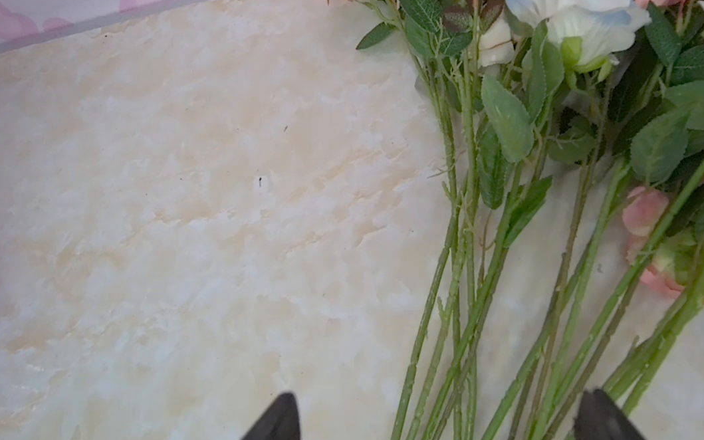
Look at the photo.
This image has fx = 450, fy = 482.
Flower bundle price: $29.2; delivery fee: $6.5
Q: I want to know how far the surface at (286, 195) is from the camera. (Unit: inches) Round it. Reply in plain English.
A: The image puts the surface at (286, 195) at a depth of 15 inches.
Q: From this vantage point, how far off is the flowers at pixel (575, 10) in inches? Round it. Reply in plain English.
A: Relative to the camera, the flowers at pixel (575, 10) sit at a depth of 9 inches.
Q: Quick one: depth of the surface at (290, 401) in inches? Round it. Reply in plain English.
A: Looking through the camera, the surface at (290, 401) is about 4 inches away.
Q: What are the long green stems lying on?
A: They are lying on a cream and white marble-patterned surface.
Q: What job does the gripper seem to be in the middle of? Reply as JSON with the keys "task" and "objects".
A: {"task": "picking up or arranging flowers", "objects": ["flowers with long stems"]}
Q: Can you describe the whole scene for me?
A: Several long-stemmed flowers with green leaves, which look artificial, lie on the right side of a cream, marble-patterned surface. White and pink blooms show near the top and right edges, while the left side is mostly bare. Two dark, blurry gripper tips poke in at the bottom.
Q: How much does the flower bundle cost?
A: The flower bundle costs $29.2.
